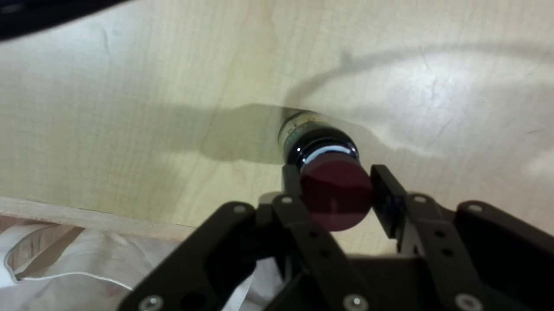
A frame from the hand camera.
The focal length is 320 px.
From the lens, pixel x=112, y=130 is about 9.6 inches away.
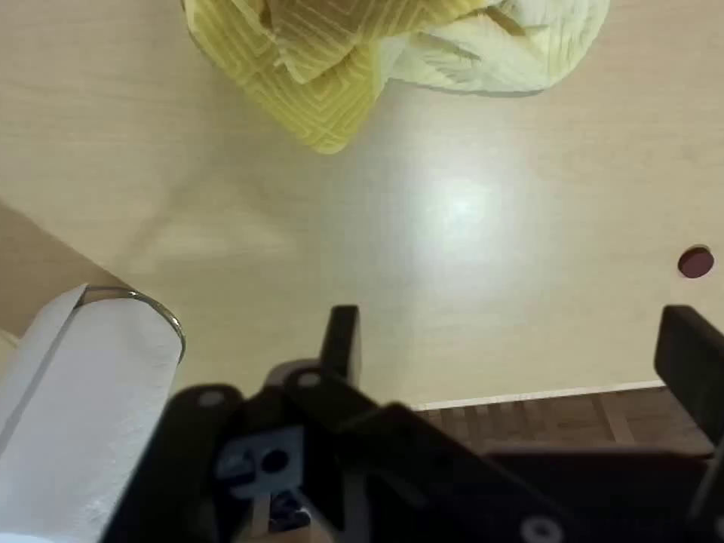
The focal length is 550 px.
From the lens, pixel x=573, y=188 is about 23.4 inches away.
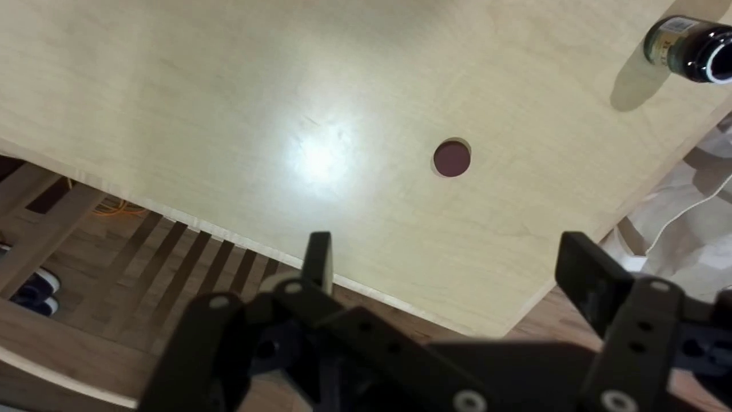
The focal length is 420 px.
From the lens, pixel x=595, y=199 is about 19.6 inches away.
